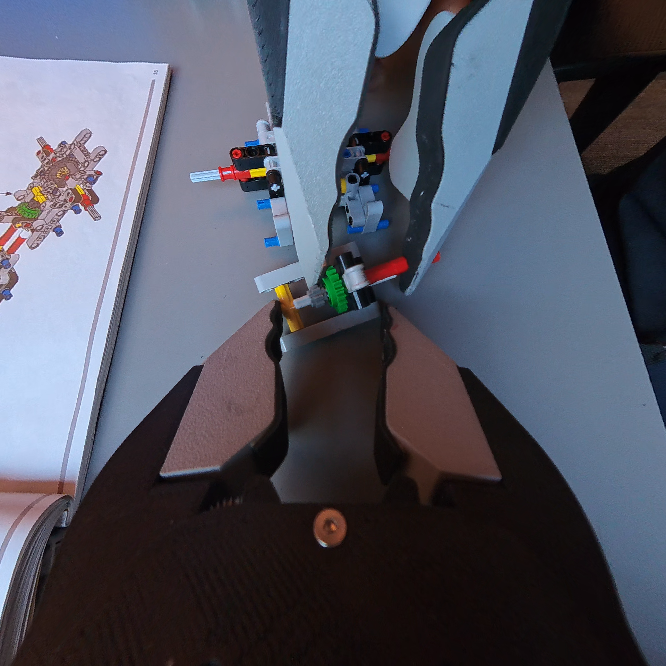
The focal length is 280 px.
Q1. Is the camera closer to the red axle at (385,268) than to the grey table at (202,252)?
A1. yes

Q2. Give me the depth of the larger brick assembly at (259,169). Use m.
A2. 0.153 metres

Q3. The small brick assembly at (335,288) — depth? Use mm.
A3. 119 millimetres

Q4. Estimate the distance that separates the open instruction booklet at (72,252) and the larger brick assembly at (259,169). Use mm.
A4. 112 millimetres

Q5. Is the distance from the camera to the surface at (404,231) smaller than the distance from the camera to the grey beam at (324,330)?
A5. no

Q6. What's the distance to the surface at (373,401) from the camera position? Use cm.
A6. 14.3 centimetres

